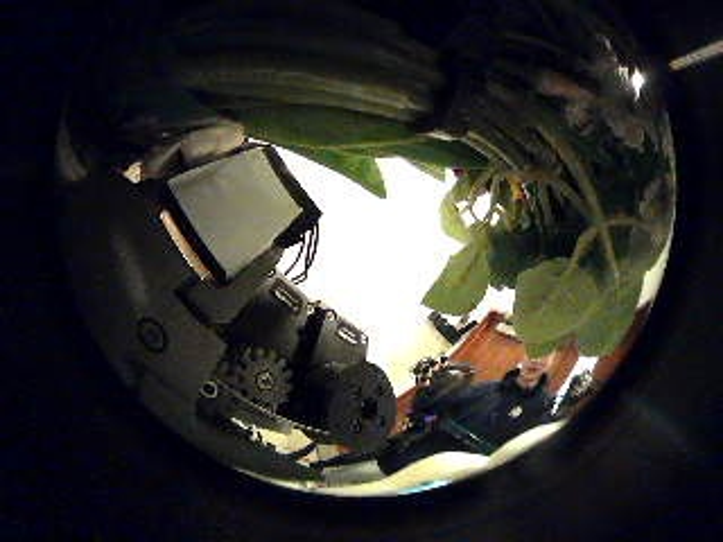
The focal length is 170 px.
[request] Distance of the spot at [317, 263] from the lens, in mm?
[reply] 987 millimeters.
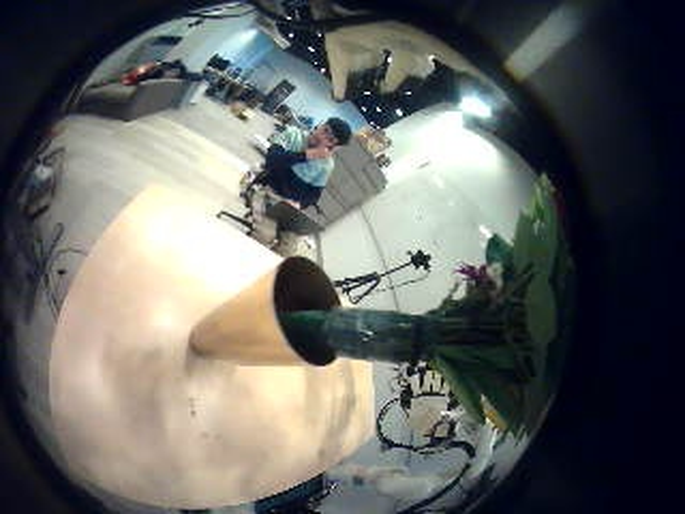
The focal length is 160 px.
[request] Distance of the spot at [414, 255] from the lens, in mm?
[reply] 872 millimeters.
